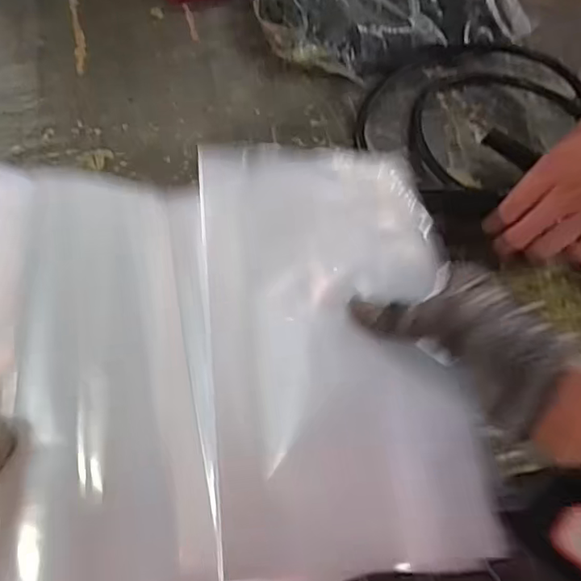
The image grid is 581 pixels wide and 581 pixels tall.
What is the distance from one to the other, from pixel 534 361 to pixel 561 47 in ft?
1.536

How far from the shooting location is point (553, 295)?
49.3 centimetres

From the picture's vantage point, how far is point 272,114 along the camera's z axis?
20.39 inches

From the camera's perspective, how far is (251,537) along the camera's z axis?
0.329m

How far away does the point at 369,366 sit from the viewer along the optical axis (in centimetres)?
35.2

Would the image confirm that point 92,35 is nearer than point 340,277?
No

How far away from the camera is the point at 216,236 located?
1.214 feet

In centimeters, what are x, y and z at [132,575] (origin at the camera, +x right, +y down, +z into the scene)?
(-8.8, 15.3, 31.2)

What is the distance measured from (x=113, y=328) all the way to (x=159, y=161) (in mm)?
184

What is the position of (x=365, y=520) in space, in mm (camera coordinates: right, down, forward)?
(38, 125, 339)

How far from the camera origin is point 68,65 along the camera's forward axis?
0.493m

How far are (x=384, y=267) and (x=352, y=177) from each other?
0.236ft

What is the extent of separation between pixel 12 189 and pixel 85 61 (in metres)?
0.240

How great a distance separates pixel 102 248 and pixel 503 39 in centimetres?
46.9

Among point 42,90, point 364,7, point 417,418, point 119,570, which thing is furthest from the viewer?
point 364,7

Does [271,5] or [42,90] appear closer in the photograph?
[42,90]

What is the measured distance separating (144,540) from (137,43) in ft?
1.462

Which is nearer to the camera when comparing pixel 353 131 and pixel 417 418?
pixel 417 418

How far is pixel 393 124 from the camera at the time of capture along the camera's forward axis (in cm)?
54.5

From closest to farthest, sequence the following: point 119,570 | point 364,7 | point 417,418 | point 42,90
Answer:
point 119,570 → point 417,418 → point 42,90 → point 364,7

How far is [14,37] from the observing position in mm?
492

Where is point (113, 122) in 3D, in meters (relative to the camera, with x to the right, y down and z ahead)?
(-0.164, -0.156, 0.478)

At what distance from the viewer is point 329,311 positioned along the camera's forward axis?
1.173 ft
